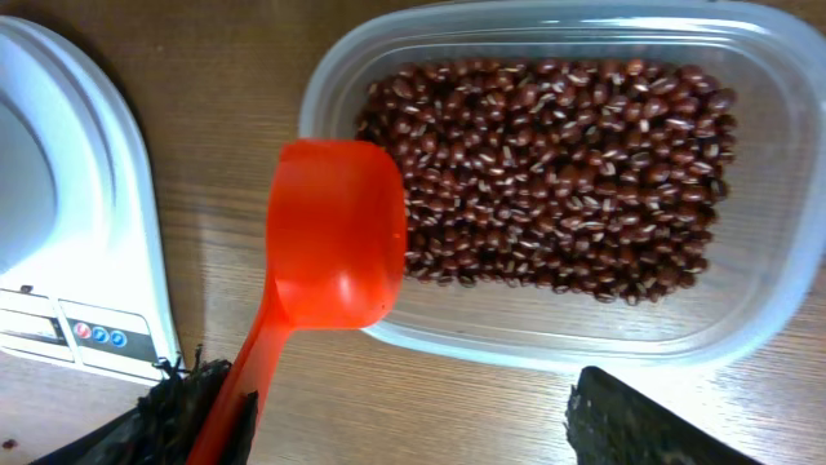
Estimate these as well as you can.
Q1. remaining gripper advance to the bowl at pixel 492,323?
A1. 4.5 in

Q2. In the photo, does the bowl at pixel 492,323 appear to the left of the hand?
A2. nope

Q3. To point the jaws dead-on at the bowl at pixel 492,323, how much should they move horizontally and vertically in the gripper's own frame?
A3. right by 1.7 in, then down by 2.7 in

